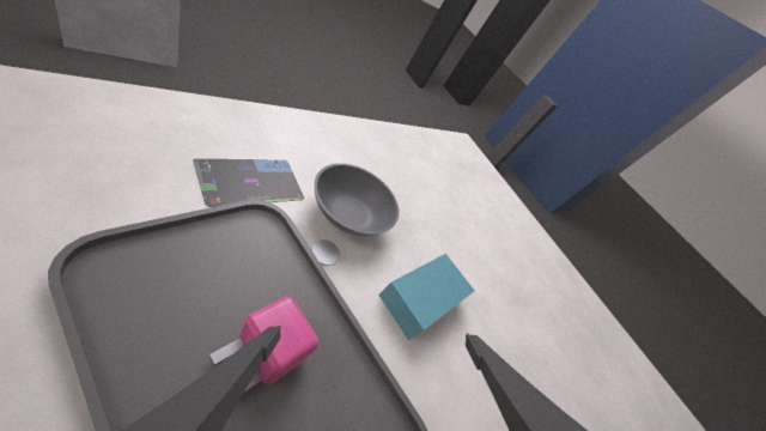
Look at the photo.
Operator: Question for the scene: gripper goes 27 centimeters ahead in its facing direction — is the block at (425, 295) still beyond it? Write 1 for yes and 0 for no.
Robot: 0
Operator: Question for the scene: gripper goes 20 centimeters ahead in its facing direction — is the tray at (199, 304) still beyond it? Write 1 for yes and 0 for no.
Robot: 0
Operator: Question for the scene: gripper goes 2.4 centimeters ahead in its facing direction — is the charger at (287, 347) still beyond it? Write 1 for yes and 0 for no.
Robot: 1
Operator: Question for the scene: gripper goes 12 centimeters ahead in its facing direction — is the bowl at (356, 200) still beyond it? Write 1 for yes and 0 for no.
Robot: 1
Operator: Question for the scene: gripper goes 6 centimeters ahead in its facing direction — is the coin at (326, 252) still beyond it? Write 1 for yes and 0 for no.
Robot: 1
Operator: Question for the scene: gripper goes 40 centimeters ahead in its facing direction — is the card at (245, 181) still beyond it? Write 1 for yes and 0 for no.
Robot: 0
